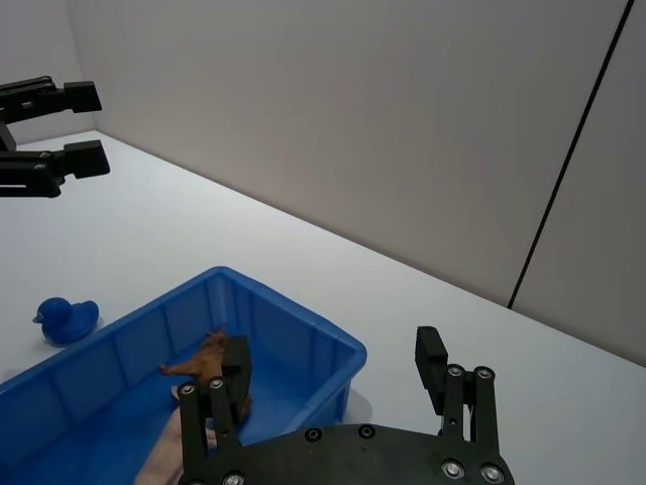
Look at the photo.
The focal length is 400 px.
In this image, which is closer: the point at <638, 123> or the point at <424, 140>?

Going with the point at <638, 123>.

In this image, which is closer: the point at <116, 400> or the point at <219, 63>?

Going with the point at <116, 400>.

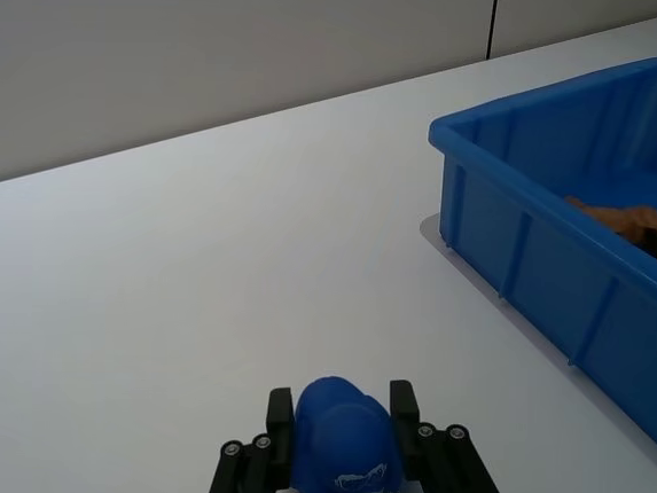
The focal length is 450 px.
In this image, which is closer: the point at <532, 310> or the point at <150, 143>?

Going with the point at <532, 310>.

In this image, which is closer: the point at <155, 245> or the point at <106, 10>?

Going with the point at <155, 245>.

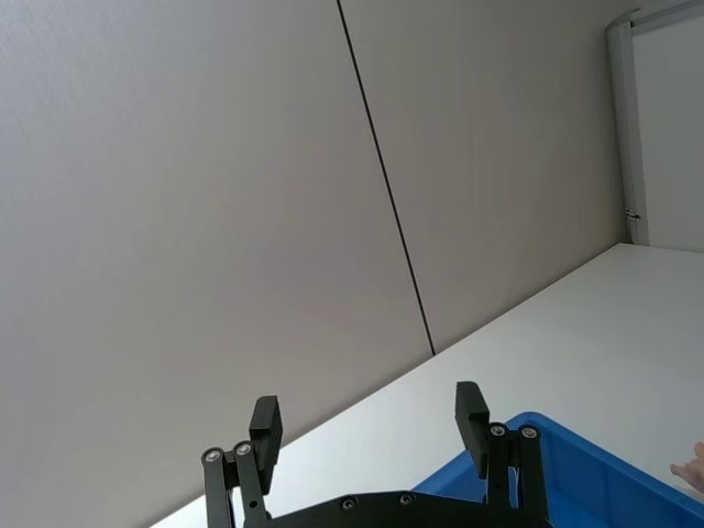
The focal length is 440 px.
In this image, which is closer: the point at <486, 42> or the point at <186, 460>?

Going with the point at <186, 460>.

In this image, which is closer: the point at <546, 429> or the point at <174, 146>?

Going with the point at <546, 429>.

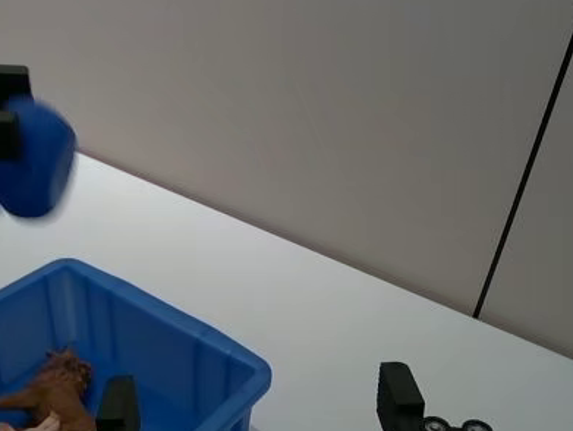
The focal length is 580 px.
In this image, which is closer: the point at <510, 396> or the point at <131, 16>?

Going with the point at <510, 396>.

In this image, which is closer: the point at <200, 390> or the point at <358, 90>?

Going with the point at <200, 390>.

